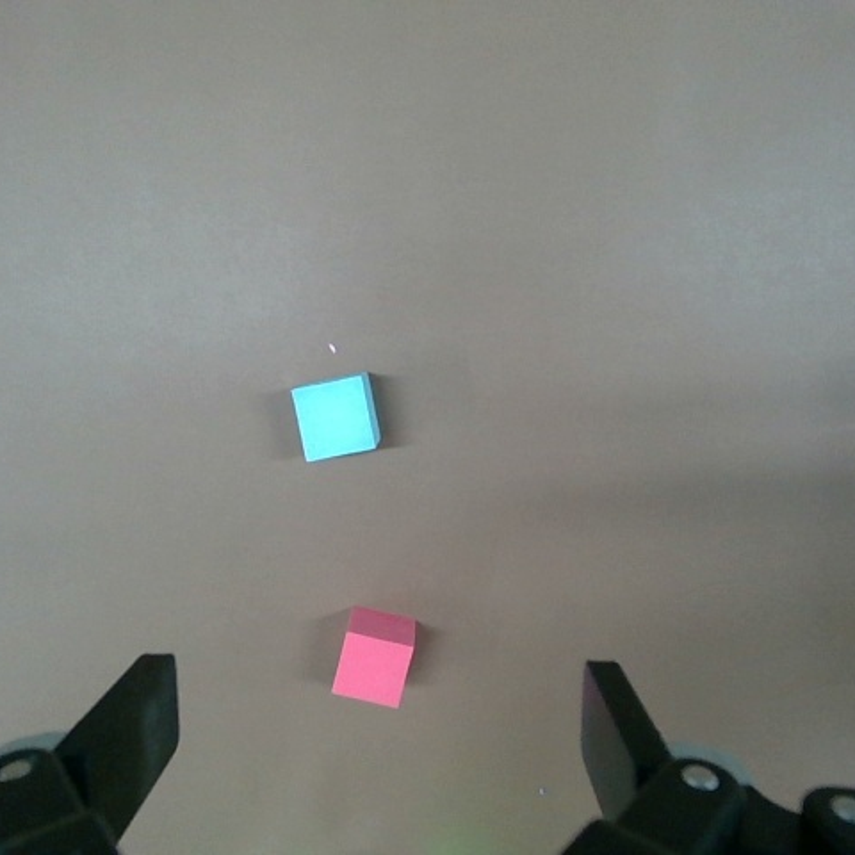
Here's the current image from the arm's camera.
<question>Please work out how wide the pink block at x=376, y=654 is.
[A] 6 cm
[B] 4 cm</question>
<answer>[A]</answer>
<question>Estimate how far from the lens the pink block at x=376, y=654 is.
[A] 6 cm
[B] 29 cm
[C] 60 cm
[D] 14 cm</question>
<answer>[C]</answer>
